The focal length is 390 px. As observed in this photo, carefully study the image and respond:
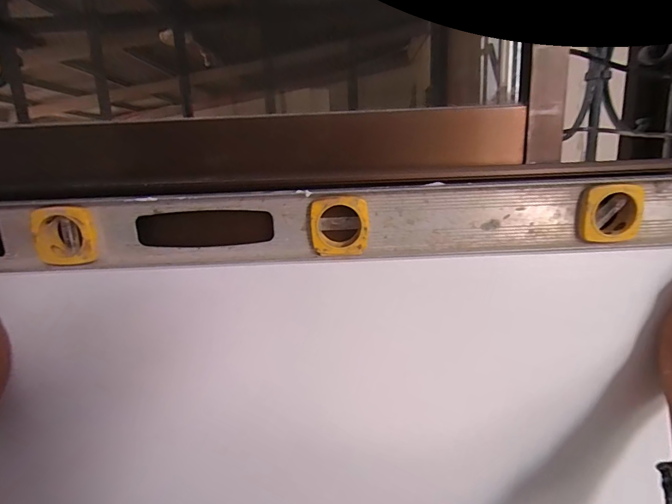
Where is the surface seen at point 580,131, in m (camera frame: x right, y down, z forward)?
(0.332, -0.163, 0.513)

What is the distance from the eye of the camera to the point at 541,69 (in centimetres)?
32.7

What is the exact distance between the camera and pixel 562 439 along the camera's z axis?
1.115 feet

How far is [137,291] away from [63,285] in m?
0.050

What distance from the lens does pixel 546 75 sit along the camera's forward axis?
33.0 centimetres

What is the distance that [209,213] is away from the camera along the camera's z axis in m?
0.314

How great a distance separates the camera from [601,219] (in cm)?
30.4

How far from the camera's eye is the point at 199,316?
0.331 m

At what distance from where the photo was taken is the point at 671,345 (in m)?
0.288

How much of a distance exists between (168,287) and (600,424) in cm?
38.2

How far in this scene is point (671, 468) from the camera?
26.4cm

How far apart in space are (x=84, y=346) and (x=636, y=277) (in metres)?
0.439

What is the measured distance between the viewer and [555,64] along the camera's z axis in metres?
0.328

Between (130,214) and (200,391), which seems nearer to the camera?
(130,214)

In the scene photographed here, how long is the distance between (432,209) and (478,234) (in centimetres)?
4.3

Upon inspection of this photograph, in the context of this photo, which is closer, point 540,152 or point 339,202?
point 339,202

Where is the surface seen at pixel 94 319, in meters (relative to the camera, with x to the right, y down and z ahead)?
(-0.185, 0.051, 0.301)

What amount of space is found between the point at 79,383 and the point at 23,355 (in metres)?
0.045

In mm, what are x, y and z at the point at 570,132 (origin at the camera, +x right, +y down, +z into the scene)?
(319, -162, 514)

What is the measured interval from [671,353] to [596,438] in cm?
10.2
